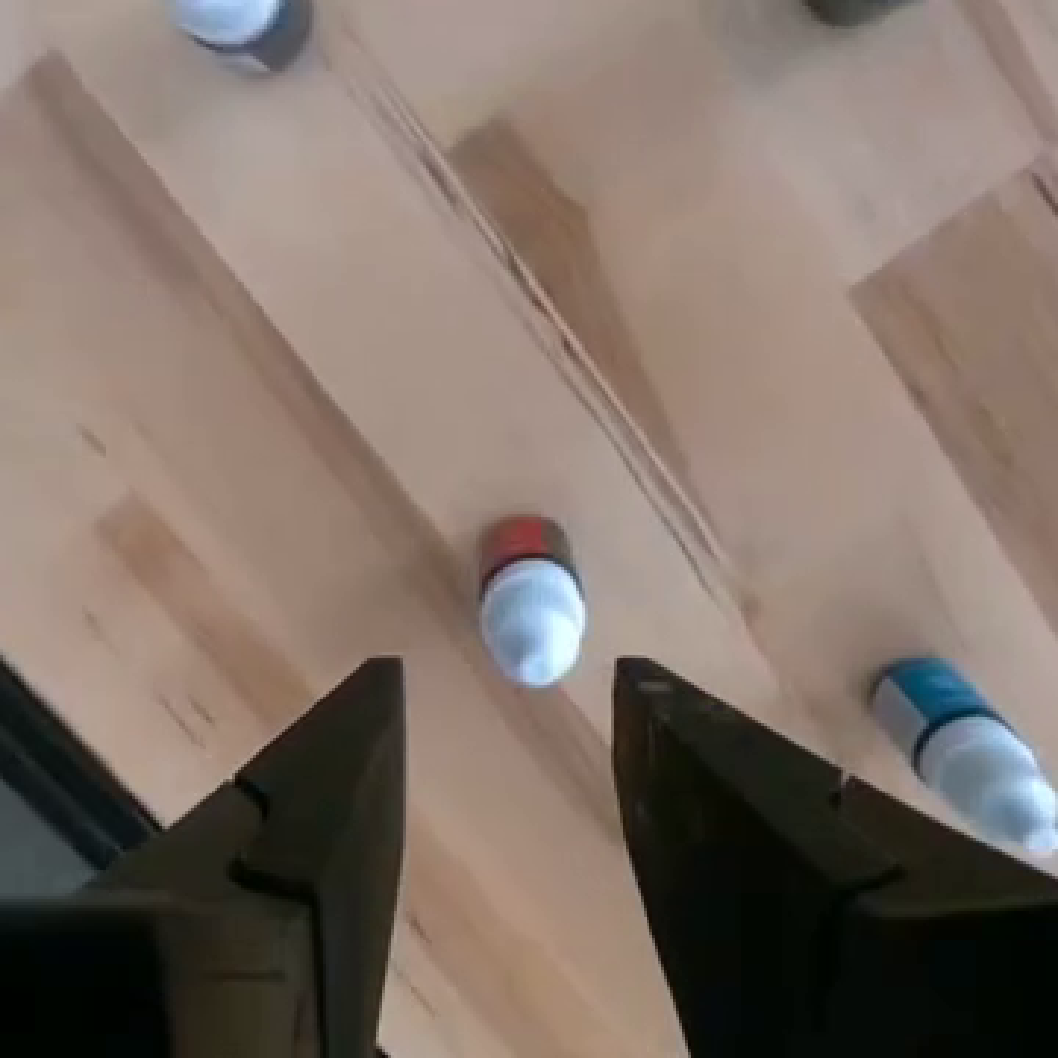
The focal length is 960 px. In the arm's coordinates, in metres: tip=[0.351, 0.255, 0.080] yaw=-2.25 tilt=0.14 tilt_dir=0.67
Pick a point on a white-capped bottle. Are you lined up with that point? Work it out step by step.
White-capped bottle: pixel (971, 753)
Going straight down, the gripper lands at: (534, 492)
Error right in the picture ≈ 0.079 m
Error up in the picture ≈ -0.039 m
Picture right, in the arm's axes = (cos(yaw), sin(yaw)) = (cos(-2.25), sin(-2.25)) = (-0.628, -0.778)
Picture up, in the arm's axes = (-sin(yaw), cos(yaw)) = (0.778, -0.628)
Move = error right * picture right + error up * picture up = 0.079 * (-0.628, -0.778) + (-0.039) * (0.778, -0.628) = (-0.080, -0.037) m
Goal = tip + move = (0.351, 0.255) + (-0.080, -0.037) = (0.271, 0.218) m
Length of the move = sqrt((-0.080)^2 + (-0.037)^2) = 0.088 m
Lined up (within 0.02 m)? 0.088 >= 0.02, so no
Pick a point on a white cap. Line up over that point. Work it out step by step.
White cap: pixel (533, 598)
Going straight down, the gripper lands at: (534, 492)
Error right in the picture ≈ 0.001 m
Error up in the picture ≈ -0.008 m
Picture right, in the arm's axes = (cos(yaw), sin(yaw)) = (cos(-2.25), sin(-2.25)) = (-0.628, -0.778)
Picture up, in the arm's axes = (-sin(yaw), cos(yaw)) = (0.778, -0.628)
Move = error right * picture right + error up * picture up = 0.001 * (-0.628, -0.778) + (-0.008) * (0.778, -0.628) = (-0.007, 0.004) m
Goal = tip + move = (0.351, 0.255) + (-0.007, 0.004) = (0.344, 0.259) m
Length of the move = sqrt((-0.007)^2 + 0.004^2) = 0.008 m
Lined up before moving (within 0.02 m)? 0.008 < 0.02, so yes
